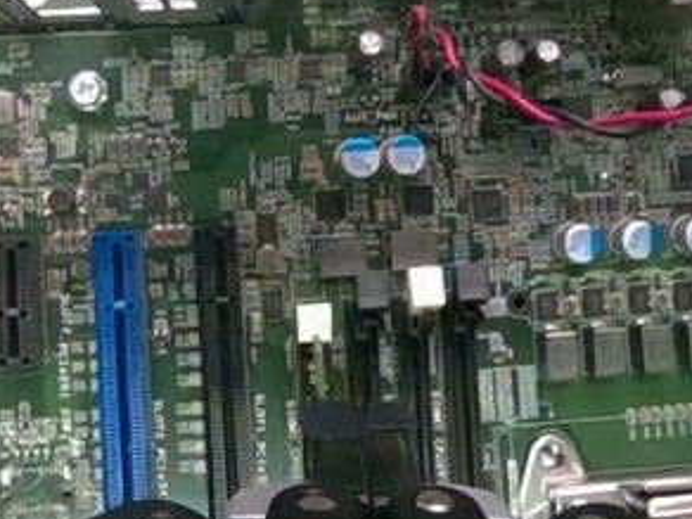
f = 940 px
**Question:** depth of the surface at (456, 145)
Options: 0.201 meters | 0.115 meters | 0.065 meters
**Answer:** 0.201 meters

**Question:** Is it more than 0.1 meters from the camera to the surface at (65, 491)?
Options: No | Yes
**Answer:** Yes

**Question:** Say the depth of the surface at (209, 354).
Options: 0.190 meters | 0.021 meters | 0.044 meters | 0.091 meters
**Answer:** 0.190 meters

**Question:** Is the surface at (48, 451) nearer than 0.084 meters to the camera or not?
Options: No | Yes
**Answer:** No

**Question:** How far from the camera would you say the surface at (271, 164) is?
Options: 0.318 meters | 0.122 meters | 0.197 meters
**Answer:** 0.197 meters

